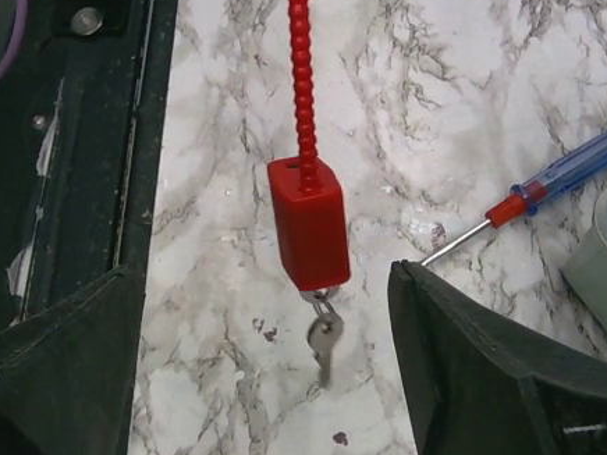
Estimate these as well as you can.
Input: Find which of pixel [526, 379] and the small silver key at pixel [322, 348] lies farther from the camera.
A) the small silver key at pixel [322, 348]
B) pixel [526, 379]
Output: A)
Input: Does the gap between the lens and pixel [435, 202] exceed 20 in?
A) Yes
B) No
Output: B)
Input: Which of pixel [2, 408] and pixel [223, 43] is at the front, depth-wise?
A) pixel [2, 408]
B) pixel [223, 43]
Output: A)
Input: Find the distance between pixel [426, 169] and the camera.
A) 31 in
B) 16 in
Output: B)
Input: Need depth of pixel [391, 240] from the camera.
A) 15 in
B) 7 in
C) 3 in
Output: A)
